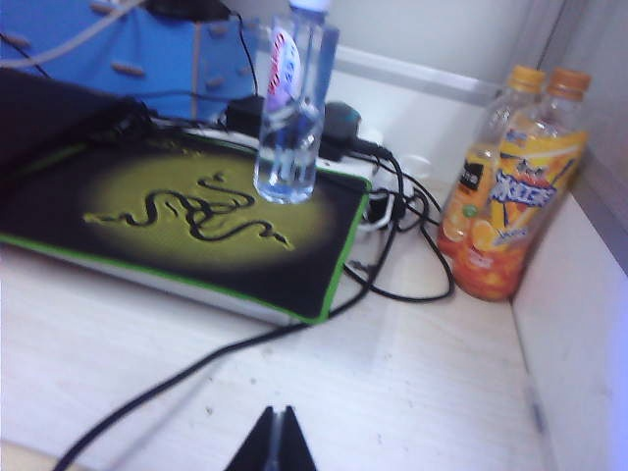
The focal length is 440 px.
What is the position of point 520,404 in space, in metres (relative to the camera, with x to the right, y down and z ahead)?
(0.155, 0.132, 0.347)

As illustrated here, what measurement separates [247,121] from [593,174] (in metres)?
0.374

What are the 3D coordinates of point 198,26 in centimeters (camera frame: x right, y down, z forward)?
(-13.6, -23.3, 50.5)

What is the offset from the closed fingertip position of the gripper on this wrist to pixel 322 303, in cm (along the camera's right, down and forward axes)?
(1.1, 1.1, 21.0)

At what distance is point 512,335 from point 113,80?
535mm

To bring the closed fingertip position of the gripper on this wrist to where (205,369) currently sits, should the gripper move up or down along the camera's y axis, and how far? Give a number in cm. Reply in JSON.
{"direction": "down", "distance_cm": 6.0}

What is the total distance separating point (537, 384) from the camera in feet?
1.182

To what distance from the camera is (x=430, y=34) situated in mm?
657

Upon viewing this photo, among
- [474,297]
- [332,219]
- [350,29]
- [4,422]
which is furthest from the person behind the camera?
[350,29]

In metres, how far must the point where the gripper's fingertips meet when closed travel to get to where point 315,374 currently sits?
0.250

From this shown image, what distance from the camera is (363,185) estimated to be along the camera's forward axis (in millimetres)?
482

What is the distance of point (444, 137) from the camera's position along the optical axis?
0.692 metres

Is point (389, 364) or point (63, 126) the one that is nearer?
point (389, 364)

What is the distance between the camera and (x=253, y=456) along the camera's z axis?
78 millimetres

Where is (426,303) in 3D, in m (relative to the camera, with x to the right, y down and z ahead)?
(0.105, 0.068, 0.438)

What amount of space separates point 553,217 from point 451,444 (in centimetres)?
23.9

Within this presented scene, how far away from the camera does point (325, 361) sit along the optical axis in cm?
34.9

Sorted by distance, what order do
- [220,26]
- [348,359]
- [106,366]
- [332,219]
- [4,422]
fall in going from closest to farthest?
[4,422] → [106,366] → [348,359] → [332,219] → [220,26]

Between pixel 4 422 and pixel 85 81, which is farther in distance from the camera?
pixel 85 81

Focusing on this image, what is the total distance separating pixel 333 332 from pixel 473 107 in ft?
1.477

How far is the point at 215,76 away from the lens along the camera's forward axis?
1.871ft

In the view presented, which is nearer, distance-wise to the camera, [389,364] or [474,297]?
[389,364]

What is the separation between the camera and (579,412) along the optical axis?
29.3 centimetres

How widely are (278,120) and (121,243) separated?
161mm

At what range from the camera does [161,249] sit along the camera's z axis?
1.071 ft

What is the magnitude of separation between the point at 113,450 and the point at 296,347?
0.471 ft

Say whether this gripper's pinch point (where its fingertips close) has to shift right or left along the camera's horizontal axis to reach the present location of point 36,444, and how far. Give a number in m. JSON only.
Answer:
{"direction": "left", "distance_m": 0.154}
